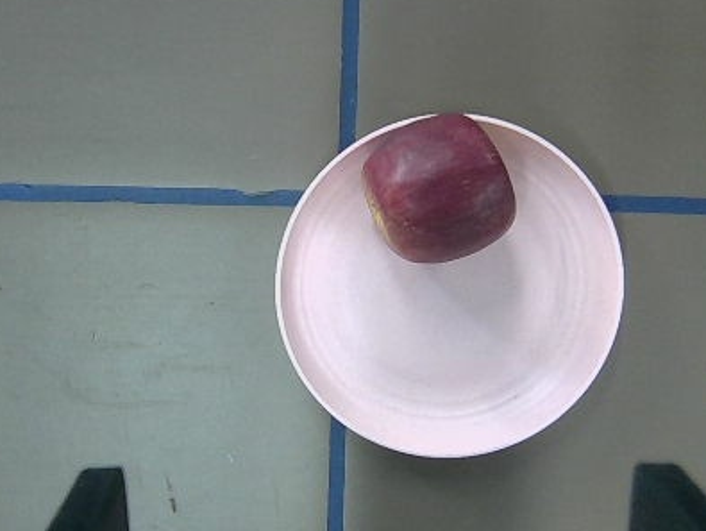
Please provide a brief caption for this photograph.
A red apple on a plate
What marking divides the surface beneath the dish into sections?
Blue lines
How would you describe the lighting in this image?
The lighting is soft and fairly even, with only faint shadows.
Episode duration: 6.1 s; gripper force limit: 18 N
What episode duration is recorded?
6.1 s
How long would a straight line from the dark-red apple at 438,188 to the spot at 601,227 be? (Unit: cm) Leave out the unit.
11.6
